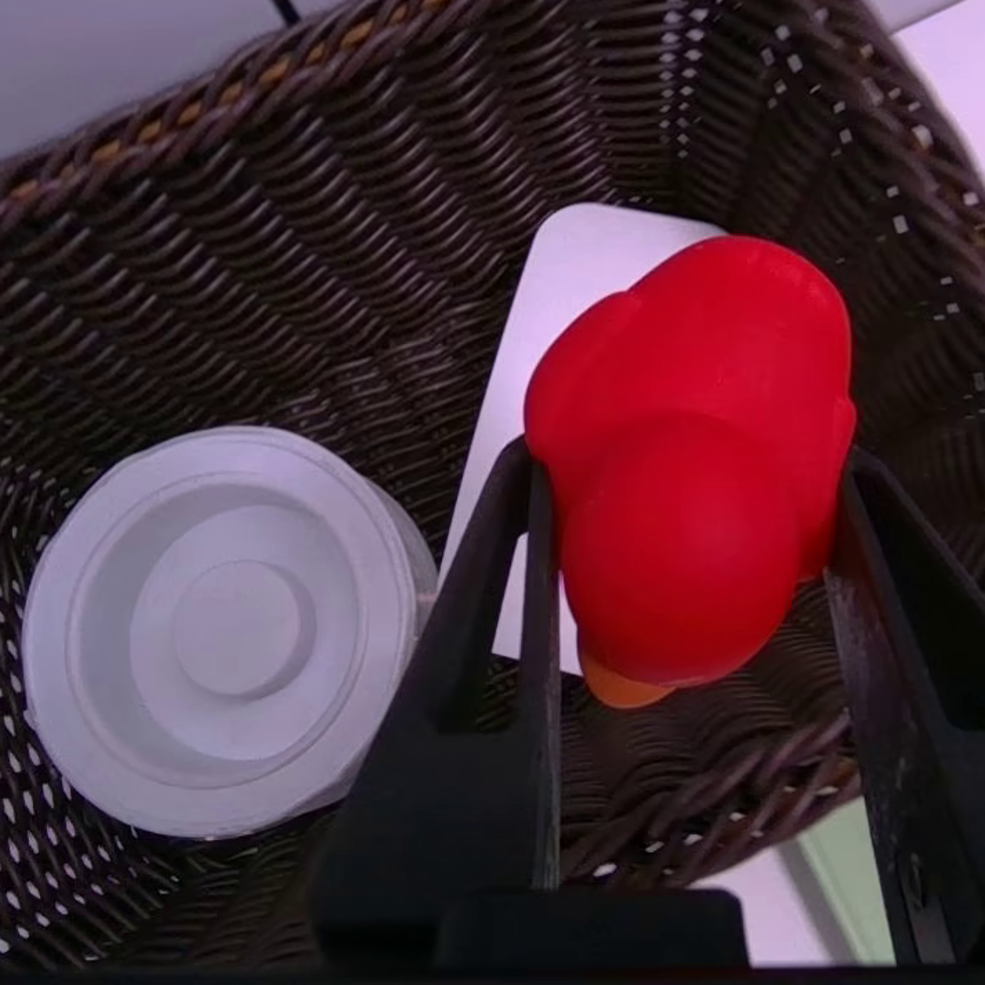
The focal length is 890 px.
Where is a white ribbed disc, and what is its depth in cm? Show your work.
Location: (227, 630)
Edges: (119, 821), (310, 440)
Apparent size = sqrt((310 - 119)^2 + (821 - 440)^2) = 426 px
Real size ≈ 10.7 cm
Distance from the camera = focal length * real size / apparent size = 890 * 10.7 / 426 = 22.4 cm
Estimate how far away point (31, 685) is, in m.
0.230
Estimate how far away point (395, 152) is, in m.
0.230
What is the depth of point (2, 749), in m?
0.240
